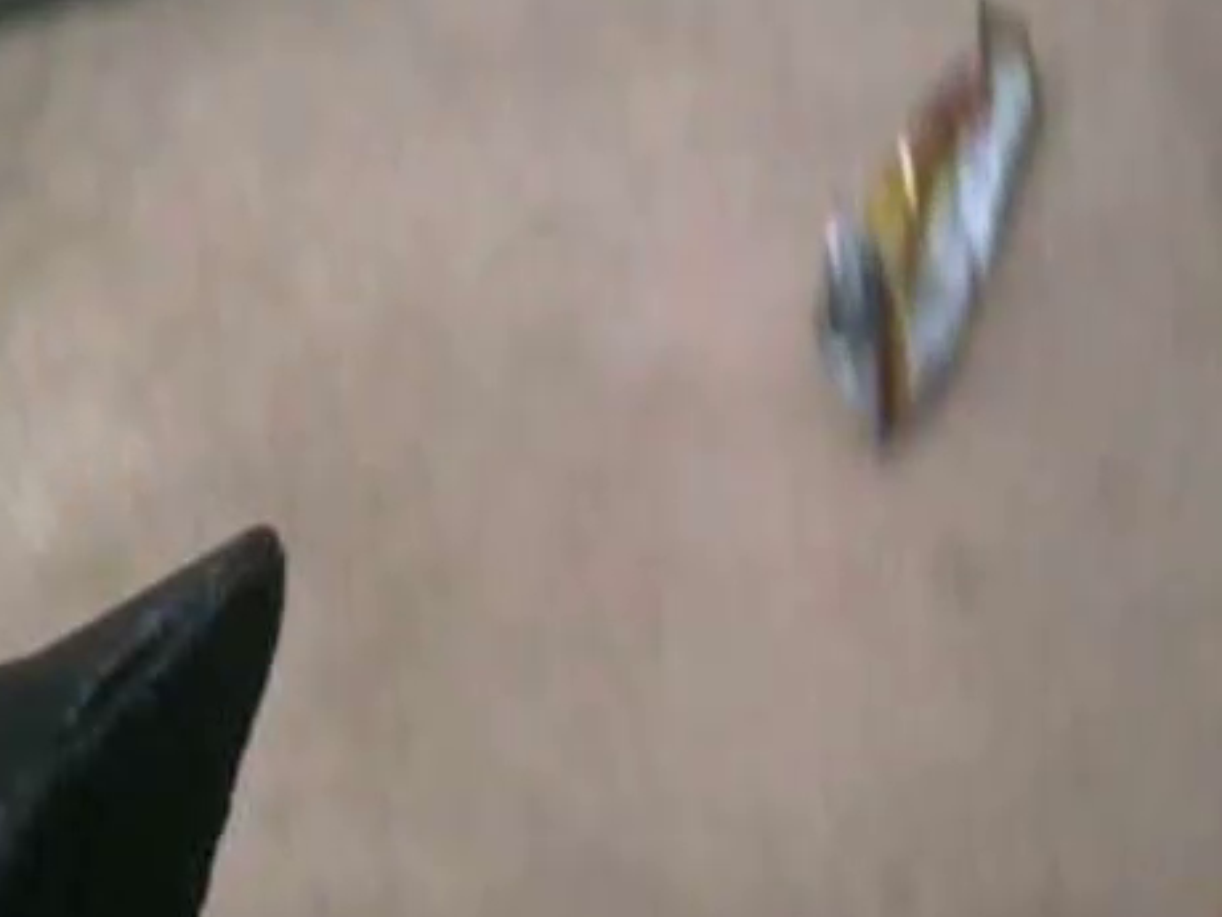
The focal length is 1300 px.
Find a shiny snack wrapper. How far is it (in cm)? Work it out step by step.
Location: (912, 256)
Edge pixels: (870, 194), (1001, 246)
Span in the image = √((1001 − 870)² + (246 − 194)²) = 141 px
Physical span ≈ 6.3 cm
Distance from the camera = focal length × physical span / span in the image = 1300 × 6.3 / 141 = 58.1 cm
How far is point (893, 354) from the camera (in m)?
0.514
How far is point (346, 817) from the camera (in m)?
0.479
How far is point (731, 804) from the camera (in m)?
0.448
